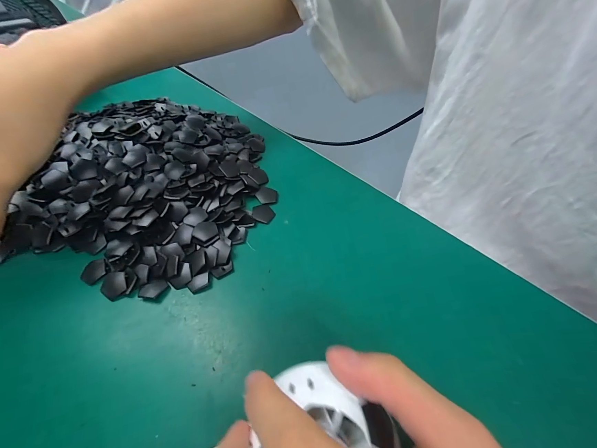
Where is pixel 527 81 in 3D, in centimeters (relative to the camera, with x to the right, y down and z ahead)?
(14.9, -9.3, 17.8)

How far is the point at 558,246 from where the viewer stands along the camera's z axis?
19.8cm

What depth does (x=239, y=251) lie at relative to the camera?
21.5cm

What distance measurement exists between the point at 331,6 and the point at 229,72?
8.18 inches

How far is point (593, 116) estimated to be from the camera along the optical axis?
0.144 m

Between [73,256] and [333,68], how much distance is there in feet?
0.947

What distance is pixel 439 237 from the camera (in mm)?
226

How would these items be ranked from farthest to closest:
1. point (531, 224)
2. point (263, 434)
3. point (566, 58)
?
point (531, 224)
point (566, 58)
point (263, 434)

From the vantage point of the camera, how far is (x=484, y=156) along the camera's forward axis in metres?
0.213

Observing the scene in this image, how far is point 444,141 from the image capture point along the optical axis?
0.217 meters

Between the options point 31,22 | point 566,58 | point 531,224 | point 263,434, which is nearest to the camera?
point 263,434

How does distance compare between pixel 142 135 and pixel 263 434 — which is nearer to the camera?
pixel 263 434

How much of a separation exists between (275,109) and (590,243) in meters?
0.410

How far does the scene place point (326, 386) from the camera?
111 millimetres

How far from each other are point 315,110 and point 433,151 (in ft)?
0.912

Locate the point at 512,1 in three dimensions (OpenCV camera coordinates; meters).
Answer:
(0.126, -0.131, 0.160)

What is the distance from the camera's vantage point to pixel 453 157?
8.61 inches

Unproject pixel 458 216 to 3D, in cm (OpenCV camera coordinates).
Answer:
(14.4, -0.7, 24.6)

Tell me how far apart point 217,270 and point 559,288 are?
0.277 m

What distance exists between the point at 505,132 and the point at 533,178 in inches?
1.55

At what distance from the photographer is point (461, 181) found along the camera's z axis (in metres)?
0.228

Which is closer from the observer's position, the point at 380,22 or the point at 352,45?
the point at 380,22
